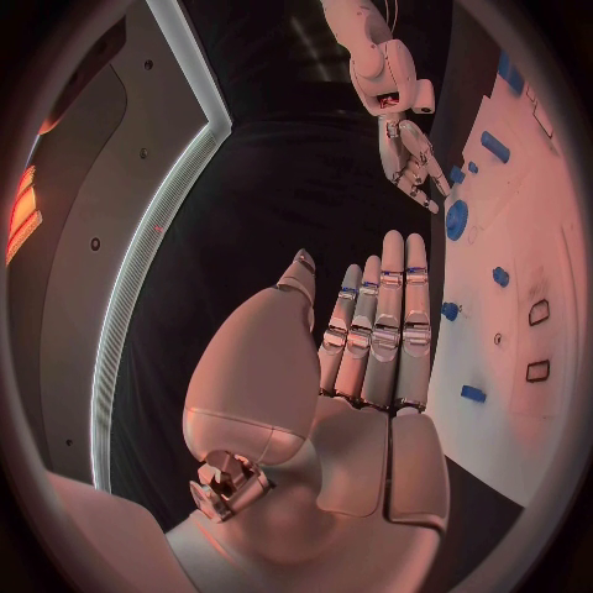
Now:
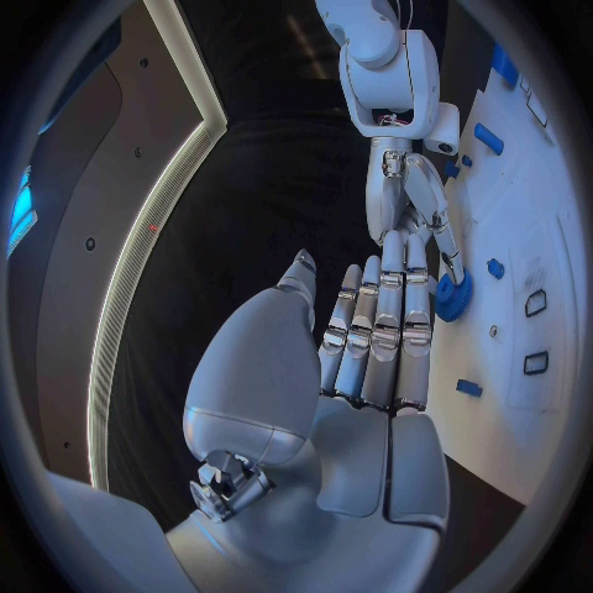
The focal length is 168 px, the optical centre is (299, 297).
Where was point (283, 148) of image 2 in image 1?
[287, 151]
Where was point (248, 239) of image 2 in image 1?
[253, 240]
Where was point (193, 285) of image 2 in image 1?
[197, 287]
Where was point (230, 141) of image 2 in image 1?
[235, 143]
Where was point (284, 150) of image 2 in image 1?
[289, 152]
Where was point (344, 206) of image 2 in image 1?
[348, 209]
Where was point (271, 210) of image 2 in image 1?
[275, 212]
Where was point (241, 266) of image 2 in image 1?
[245, 268]
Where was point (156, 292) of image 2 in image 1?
[160, 292]
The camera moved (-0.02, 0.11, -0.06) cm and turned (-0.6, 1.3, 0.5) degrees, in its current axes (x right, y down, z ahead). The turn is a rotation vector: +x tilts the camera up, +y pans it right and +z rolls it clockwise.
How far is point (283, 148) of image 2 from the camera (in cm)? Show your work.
In image 1: (287, 151)
Lens distortion: too large to triangulate
Depth ~ 86.7 cm
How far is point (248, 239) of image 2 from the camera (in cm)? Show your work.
In image 1: (253, 240)
Lens distortion: too large to triangulate
Depth ~ 73.5 cm
